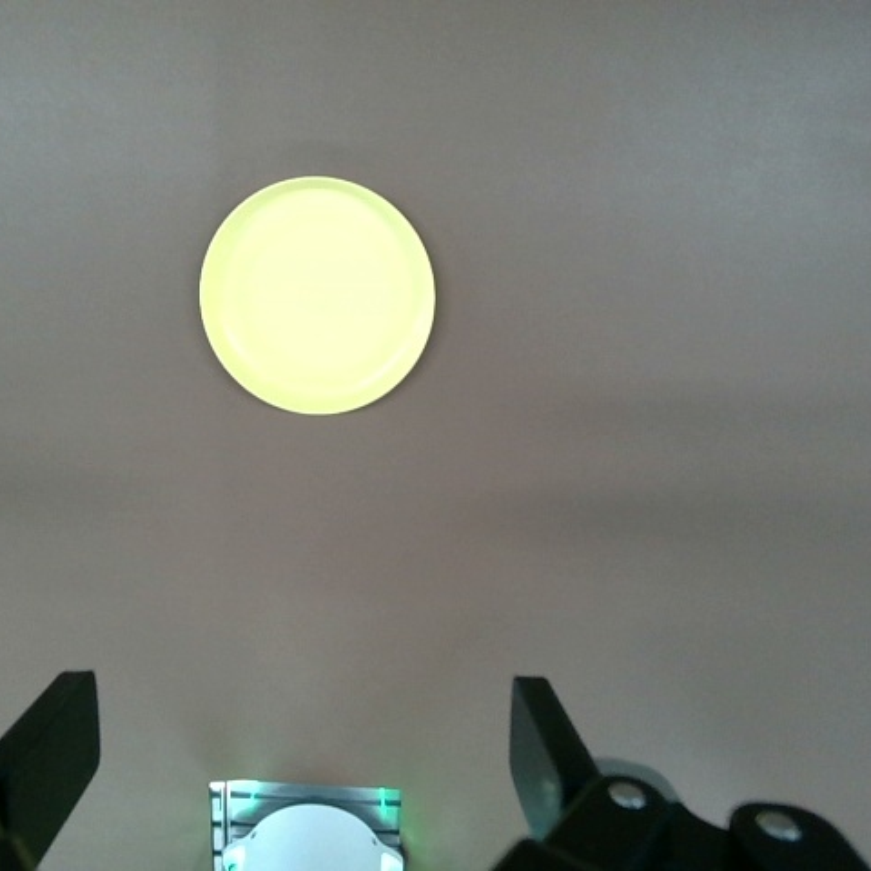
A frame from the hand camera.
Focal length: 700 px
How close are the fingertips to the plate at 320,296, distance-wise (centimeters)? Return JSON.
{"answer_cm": 43.8}

